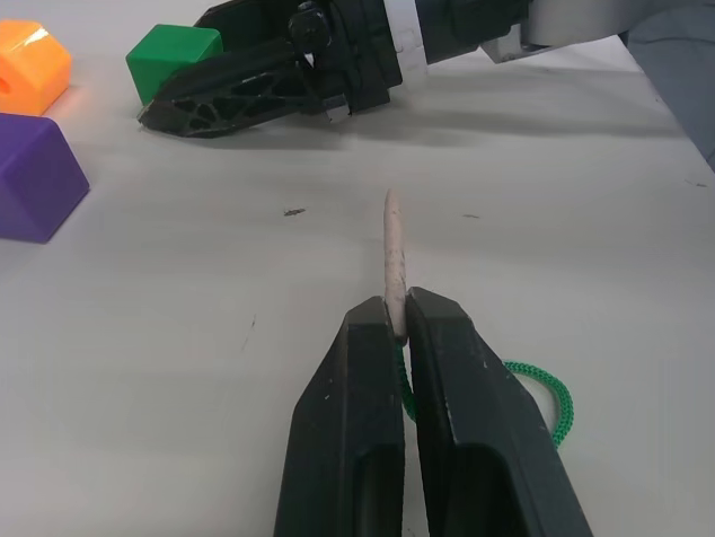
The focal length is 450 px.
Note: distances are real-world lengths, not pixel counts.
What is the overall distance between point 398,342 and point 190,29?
0.161 m

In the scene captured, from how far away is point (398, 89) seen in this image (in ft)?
0.678

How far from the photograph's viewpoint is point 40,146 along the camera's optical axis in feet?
0.443

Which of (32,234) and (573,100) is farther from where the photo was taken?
(573,100)

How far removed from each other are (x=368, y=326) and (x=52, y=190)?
12.5 cm

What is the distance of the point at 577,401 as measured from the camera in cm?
11.1

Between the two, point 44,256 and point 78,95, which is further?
point 78,95

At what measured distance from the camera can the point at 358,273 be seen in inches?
5.40

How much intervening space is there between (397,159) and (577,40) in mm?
88

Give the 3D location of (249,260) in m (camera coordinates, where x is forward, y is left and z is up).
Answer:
(0.141, 0.034, 0.003)

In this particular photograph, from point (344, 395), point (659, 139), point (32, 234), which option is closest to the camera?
point (344, 395)

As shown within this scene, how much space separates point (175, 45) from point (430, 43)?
98mm

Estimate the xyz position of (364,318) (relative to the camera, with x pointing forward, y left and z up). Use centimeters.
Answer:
(8.2, -0.1, -0.9)

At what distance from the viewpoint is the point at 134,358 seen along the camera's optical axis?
118 millimetres

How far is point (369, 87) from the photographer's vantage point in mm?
175

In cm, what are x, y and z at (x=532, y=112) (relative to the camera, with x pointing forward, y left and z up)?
(19.8, -7.8, 7.0)

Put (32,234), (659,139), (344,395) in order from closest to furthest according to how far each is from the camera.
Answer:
1. (344,395)
2. (32,234)
3. (659,139)

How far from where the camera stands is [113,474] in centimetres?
9.9

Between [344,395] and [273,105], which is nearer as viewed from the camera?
[344,395]

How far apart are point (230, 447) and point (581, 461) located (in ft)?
0.267

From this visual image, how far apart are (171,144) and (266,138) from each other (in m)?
0.038

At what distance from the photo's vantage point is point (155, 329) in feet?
0.406

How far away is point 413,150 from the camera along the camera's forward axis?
7.00 inches
